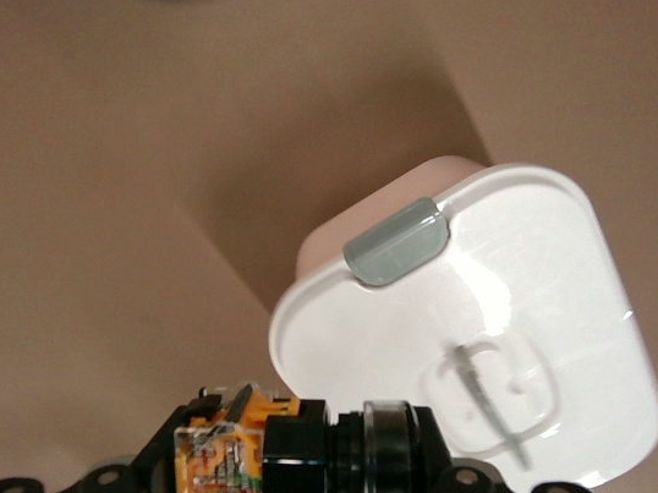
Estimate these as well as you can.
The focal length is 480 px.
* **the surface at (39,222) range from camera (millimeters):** 418
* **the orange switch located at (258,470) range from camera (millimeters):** 121
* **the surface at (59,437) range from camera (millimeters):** 516
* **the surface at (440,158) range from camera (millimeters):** 427
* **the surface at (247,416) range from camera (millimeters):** 129
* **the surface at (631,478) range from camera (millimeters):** 653
